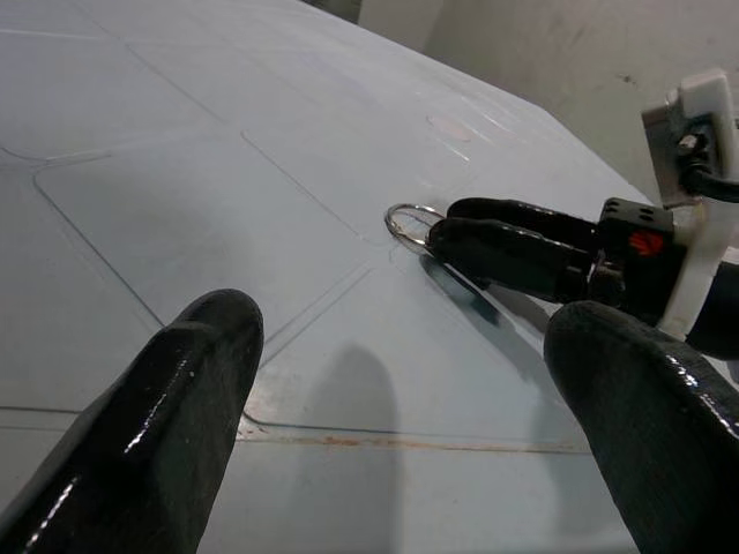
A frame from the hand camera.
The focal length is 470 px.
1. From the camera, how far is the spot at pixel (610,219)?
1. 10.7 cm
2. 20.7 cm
2
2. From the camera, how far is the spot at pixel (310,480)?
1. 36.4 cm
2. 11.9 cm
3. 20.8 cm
2
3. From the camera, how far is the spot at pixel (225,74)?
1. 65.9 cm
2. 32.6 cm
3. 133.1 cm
2
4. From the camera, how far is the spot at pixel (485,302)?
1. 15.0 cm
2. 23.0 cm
2
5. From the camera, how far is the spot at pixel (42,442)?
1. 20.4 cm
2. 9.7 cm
2
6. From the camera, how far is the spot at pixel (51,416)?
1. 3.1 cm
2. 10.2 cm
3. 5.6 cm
2
